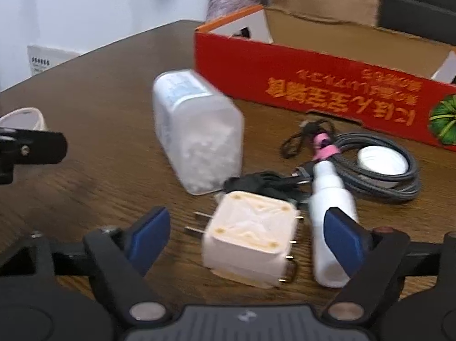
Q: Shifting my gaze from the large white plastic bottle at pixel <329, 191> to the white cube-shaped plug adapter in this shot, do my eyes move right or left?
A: left
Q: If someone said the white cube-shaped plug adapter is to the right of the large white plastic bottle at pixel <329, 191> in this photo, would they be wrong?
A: yes
